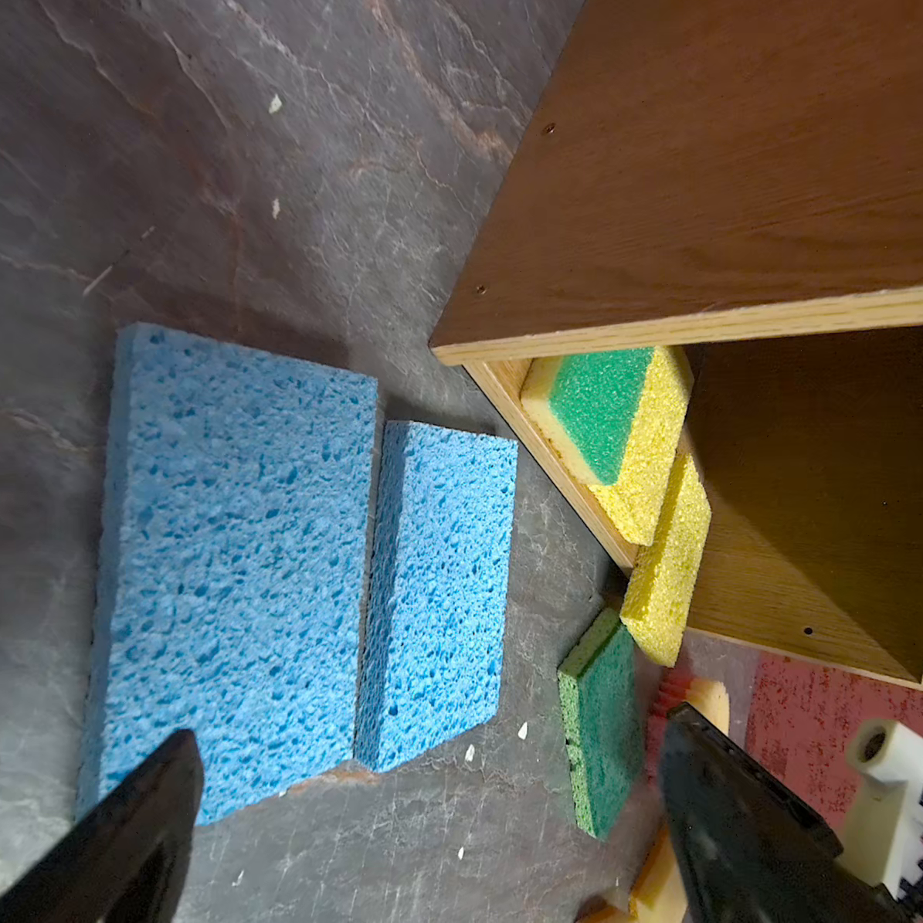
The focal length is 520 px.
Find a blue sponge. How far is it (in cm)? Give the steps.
Location: (238, 432)
Edge pixels: (99, 567), (361, 589)
Apparent span = √((361 - 99)² + (589 - 567)²) = 263 px
Real span ≈ 7.6 cm
Depth = focal length · real span / apparent span = 520 · 7.6 / 263 = 15.0 cm
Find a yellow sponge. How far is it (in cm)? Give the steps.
Location: (660, 589)
Edge pixels: (645, 651), (692, 455)
Apparent span = √((692 - 645)² + (651 - 455)²) = 202 px
Real span ≈ 12.9 cm
Depth = focal length · real span / apparent span = 520 · 12.9 / 202 = 33.2 cm
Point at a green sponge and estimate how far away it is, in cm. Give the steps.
Location: (598, 702)
Edge pixels: (592, 624), (611, 826)
Apparent span = √((611 - 592)² + (826 - 624)²) = 203 px
Real span ≈ 12.8 cm
Depth = focal length · real span / apparent span = 520 · 12.8 / 203 = 32.8 cm
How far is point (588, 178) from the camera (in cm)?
21.1
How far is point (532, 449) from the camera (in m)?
0.260
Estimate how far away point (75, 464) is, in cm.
12.7
